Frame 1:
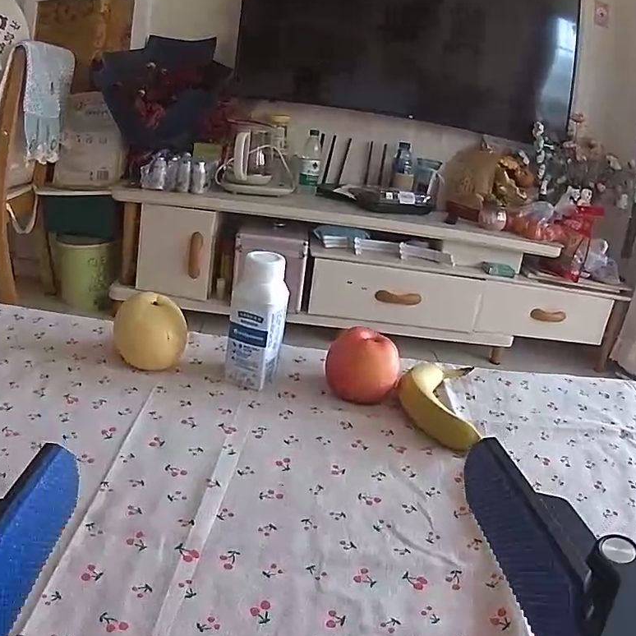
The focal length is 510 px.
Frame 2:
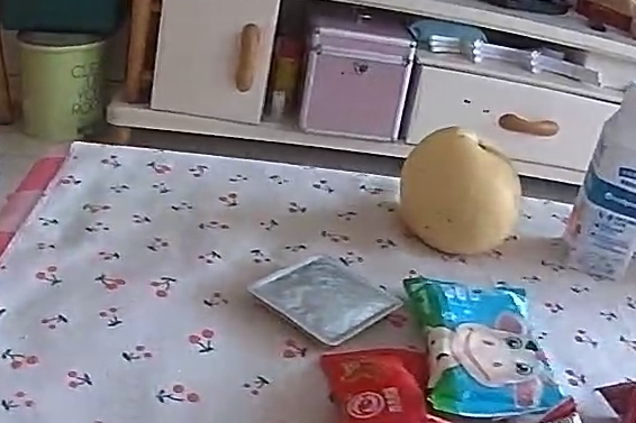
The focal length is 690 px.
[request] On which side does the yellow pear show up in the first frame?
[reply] left
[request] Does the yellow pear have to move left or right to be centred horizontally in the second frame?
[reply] left
